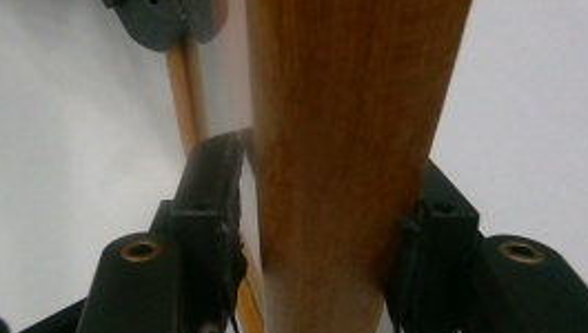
[request] How far away does the surface at (460, 269) sit from the point where this was shot in centimeters? Digits only.
[reply] 7.8
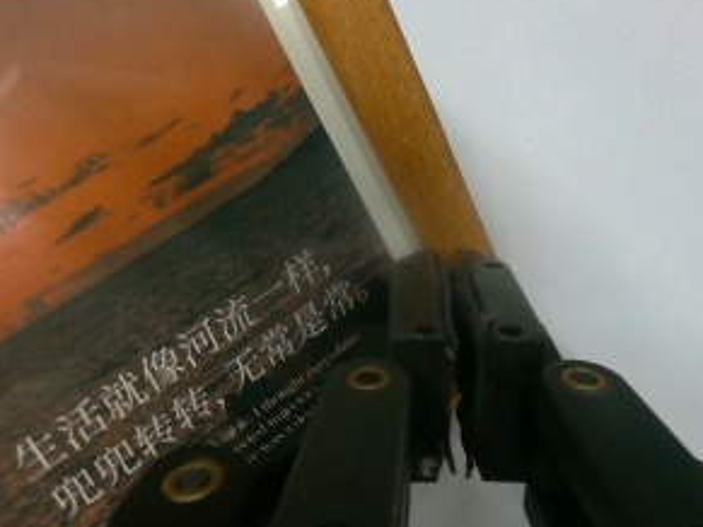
[request] How far away does the surface at (634, 271) sit from the point where this was shot in centimeters? Digits only.
[reply] 14.4
